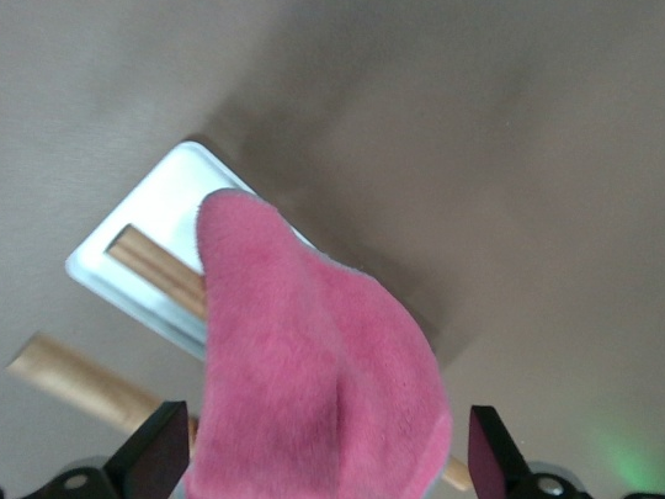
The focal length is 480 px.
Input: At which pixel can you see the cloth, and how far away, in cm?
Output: column 313, row 372, 20 cm
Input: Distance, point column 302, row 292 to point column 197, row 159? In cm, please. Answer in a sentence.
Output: The Euclidean distance from point column 302, row 292 to point column 197, row 159 measures 10 cm.
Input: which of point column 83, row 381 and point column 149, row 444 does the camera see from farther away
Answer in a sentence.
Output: Between point column 83, row 381 and point column 149, row 444, the more distant from the lens is point column 83, row 381.
